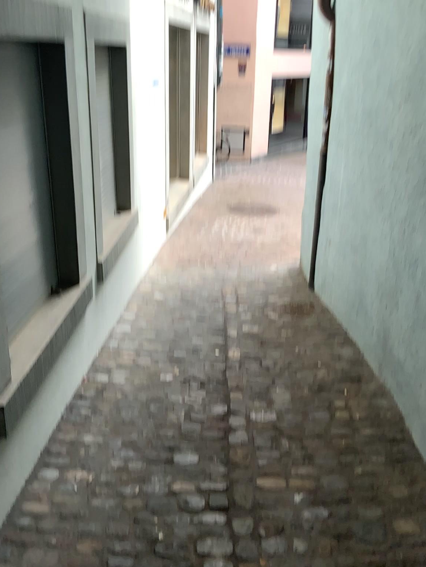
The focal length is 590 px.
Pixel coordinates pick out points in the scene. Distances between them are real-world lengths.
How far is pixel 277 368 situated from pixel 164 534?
1.42 metres

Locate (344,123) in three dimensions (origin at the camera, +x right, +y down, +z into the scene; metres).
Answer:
(0.86, -1.05, 3.77)

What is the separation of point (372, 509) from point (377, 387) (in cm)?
101

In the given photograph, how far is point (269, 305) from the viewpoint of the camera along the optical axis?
4242 millimetres

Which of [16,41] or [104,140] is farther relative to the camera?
[104,140]

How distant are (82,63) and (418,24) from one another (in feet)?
5.12

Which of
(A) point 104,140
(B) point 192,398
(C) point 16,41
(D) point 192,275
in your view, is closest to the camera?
(C) point 16,41

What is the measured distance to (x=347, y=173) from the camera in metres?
3.81

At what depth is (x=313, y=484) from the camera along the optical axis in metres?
2.43

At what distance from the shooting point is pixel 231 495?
92.5 inches

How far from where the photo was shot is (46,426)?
259 centimetres

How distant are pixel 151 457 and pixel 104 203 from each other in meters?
1.71

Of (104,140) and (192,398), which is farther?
(104,140)

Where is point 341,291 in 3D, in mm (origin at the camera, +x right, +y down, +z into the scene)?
(875, 56, 3972)

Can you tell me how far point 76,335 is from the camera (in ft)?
9.93

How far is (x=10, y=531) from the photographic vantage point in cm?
217

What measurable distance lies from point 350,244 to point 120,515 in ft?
7.51

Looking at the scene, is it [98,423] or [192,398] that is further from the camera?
[192,398]

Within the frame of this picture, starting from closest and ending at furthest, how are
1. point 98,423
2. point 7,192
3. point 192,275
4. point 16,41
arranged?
point 16,41 → point 7,192 → point 98,423 → point 192,275

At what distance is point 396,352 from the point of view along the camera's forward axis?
299 cm

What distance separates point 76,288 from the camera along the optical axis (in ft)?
9.64

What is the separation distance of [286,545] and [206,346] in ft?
5.43

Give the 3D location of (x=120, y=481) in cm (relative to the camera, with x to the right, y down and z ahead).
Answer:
(-37, 79, 240)
